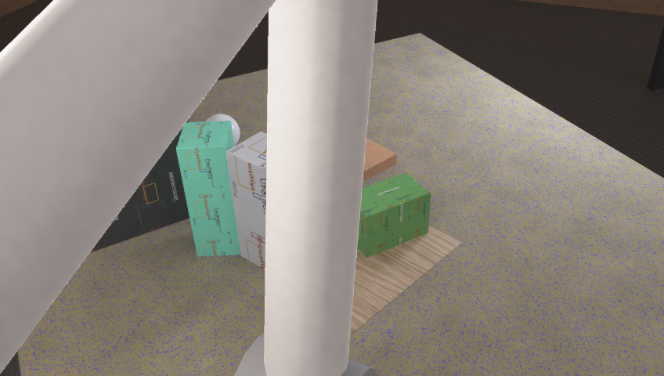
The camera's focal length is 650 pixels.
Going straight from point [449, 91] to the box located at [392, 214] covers 545mm.
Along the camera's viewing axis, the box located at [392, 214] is 954mm out.
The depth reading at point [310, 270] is 510mm.
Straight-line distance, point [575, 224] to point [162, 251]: 646mm.
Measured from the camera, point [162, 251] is 1005mm away.
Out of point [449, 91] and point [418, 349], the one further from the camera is point [449, 91].
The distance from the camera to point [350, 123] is 467mm.
